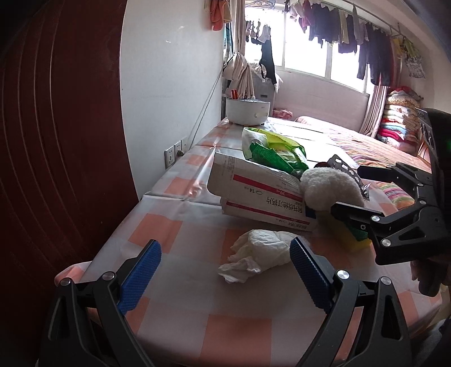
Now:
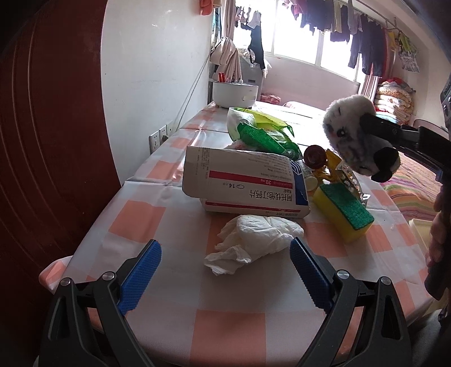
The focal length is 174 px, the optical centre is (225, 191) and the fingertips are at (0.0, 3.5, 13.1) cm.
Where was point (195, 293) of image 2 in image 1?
[208, 299]
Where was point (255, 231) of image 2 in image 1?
[265, 244]
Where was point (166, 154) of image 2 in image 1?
[182, 171]
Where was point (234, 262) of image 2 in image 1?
[245, 272]
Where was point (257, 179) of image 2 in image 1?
[273, 189]
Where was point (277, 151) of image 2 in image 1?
[286, 170]
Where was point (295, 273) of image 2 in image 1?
[298, 278]
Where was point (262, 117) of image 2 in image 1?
[275, 137]
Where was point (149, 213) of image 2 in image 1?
[167, 226]
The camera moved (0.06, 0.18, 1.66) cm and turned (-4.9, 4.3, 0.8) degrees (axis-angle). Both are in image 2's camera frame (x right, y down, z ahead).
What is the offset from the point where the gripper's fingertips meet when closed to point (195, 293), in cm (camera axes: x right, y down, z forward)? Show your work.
In image 1: (208, 299)
Lens distortion: too large to triangulate
Depth by eye ≈ 12.6 cm
Right of the camera ≈ -2.5 cm
Down from the camera ≈ 8.5 cm
Offset = (right, down, depth) − fingertips = (-2.5, 8.5, 12.6) − (0.0, 3.5, 13.1) = (-2.5, 5.0, -0.5) cm
If I closed now, would that point be between the fingertips? no
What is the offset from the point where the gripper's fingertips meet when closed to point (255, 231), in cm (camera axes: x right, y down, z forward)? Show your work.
In image 1: (265, 244)
Lens distortion: small
Corrected for the turn = (265, 244) rotated by (4.9, -4.3, -0.8) degrees = (251, 227)
Parallax in x = 251 − 255 = -4 px, too small to triangulate
Depth by eye ≈ 14.0 cm
Right of the camera = (x − centre x) × depth ÷ focal length = (255 − 225) × 14.0 ÷ 174 = 2.4 cm
Down from the camera = (y − centre y) × depth ÷ focal length = (231 − 191) × 14.0 ÷ 174 = 3.2 cm
Offset = (right, down, depth) − fingertips = (2.4, 3.2, 14.0) − (0.0, 3.5, 13.1) = (2.4, -0.3, 0.9) cm
If I closed now, would that point be between the fingertips? maybe
